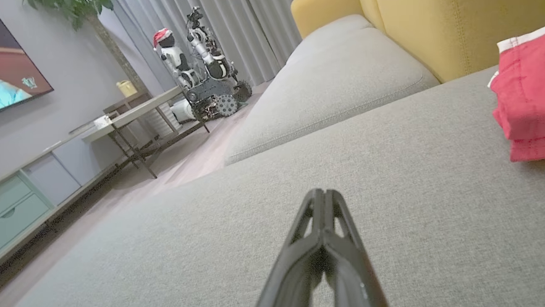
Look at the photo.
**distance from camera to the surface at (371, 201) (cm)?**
26.6 cm from the camera.

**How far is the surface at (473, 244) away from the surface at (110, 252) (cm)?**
The distance is about 47.5 cm.

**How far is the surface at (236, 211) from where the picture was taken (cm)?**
Roughly 37.7 cm.

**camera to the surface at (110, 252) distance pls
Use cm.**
About 47.2 cm from the camera.

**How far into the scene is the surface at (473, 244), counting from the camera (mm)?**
About 182 mm.

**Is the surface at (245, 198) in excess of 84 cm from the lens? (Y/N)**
N.

